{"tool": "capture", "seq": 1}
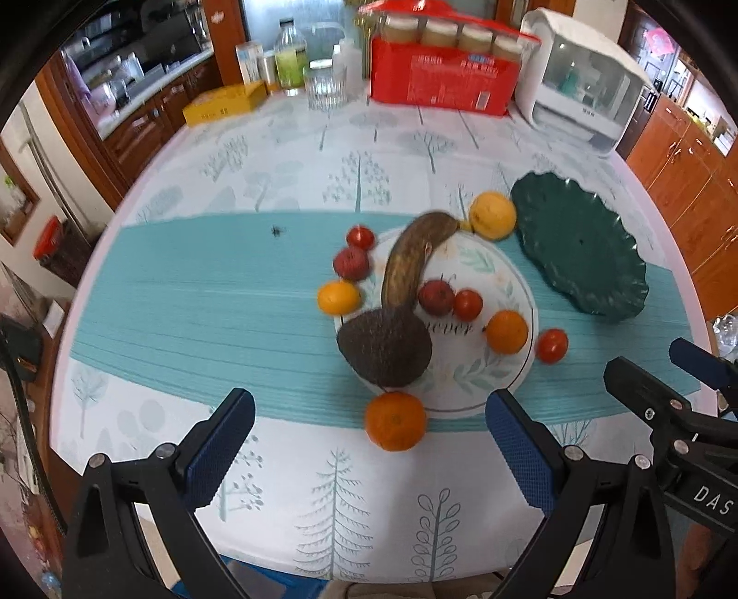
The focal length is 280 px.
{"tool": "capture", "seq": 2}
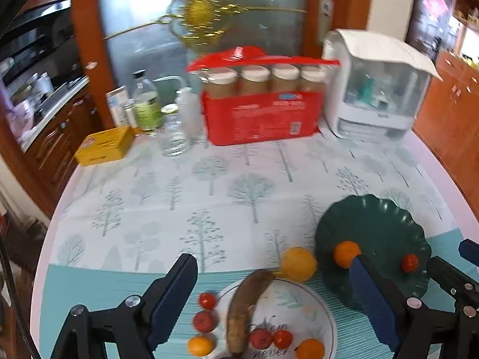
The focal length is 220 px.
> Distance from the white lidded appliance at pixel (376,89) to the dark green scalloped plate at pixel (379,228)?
That's roughly 34.6 centimeters.
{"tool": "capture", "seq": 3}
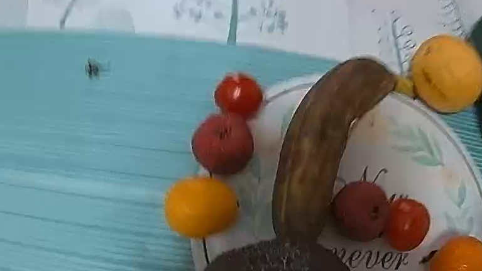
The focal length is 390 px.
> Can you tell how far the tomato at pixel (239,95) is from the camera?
I'd estimate 21.5 centimeters.
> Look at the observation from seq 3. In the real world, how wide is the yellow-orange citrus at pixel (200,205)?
I'd put it at 3.7 centimeters.
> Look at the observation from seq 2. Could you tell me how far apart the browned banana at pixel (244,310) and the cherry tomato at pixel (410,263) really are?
Around 28.8 centimeters, point to point.
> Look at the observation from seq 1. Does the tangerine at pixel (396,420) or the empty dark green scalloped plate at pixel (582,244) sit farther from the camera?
The farther one is the empty dark green scalloped plate.
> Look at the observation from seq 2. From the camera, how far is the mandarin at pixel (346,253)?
The camera is 32.3 centimeters from the mandarin at pixel (346,253).
